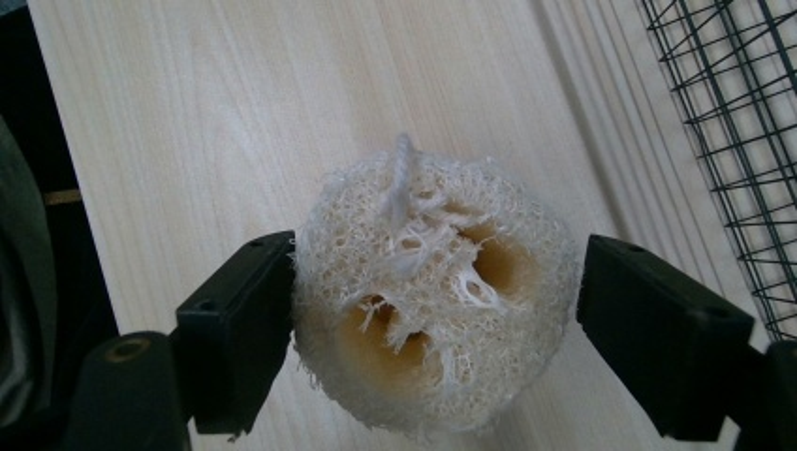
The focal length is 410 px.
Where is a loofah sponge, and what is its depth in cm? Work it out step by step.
Position in the image: (438, 264)
Edges: (325, 391), (521, 186)
Size in pixels = sqrt((521 - 325)^2 + (391 - 186)^2) = 284 px
Physical size ≈ 6.0 cm
Depth = focal length * physical size / size in pixels = 410 * 6.0 / 284 = 8.7 cm
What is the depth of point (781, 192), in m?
0.15
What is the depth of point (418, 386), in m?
0.09
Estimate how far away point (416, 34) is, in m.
0.17
